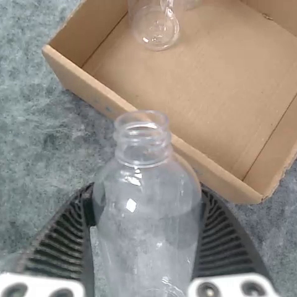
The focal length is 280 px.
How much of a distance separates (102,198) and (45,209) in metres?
0.106

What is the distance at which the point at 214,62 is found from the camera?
0.765 ft

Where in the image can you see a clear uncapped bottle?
[145,198]

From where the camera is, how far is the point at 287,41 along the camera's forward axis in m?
0.239

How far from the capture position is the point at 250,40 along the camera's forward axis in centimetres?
23.9

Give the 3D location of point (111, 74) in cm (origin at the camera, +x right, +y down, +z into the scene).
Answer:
(-3.0, -6.0, 22.8)

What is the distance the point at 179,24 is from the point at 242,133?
107 mm

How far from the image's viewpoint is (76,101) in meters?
0.222

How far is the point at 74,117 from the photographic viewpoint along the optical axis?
219 mm

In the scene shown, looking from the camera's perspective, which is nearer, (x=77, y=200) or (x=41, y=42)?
(x=77, y=200)

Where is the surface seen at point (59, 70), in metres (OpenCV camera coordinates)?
(-0.058, -0.051, 0.186)

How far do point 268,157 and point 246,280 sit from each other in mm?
129

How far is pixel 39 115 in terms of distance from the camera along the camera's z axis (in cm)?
21.9

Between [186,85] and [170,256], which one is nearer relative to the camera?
[170,256]

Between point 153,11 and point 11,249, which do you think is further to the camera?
point 153,11

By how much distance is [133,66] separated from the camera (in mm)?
230

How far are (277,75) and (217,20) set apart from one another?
0.070 meters

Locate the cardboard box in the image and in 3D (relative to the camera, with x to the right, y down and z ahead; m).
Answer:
(204, 111), at (0.045, -0.030, 0.223)

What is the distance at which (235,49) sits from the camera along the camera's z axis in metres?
0.236
